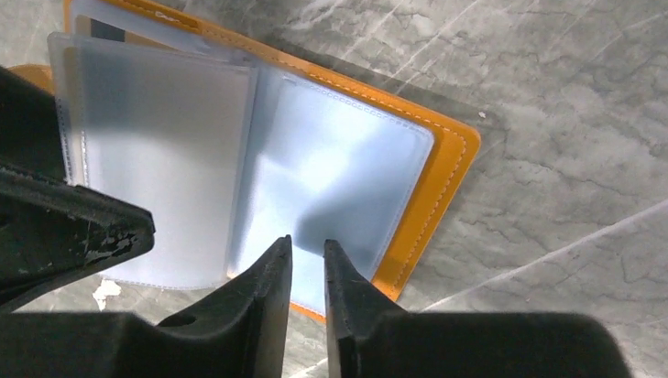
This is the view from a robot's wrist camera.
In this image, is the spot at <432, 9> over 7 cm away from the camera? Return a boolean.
true
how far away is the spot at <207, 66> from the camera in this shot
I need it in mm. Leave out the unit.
119
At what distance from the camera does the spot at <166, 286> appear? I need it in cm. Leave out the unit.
16.1
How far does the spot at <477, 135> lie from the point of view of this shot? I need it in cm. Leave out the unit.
11.8
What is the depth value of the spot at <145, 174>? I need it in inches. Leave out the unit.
5.3
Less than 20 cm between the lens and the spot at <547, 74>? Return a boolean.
true
